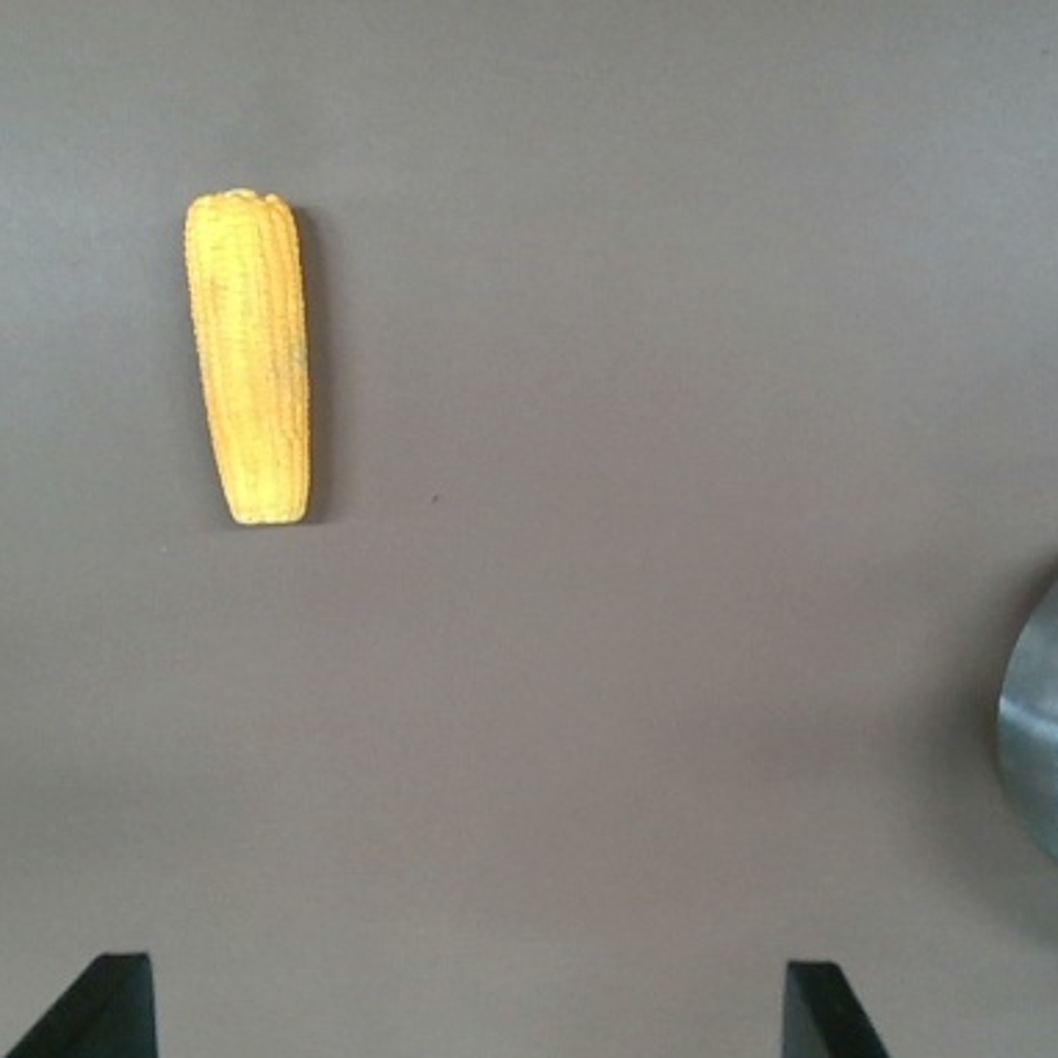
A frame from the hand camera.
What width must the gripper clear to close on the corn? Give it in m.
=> 0.048
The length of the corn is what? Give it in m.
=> 0.152
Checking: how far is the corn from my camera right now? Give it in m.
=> 0.484
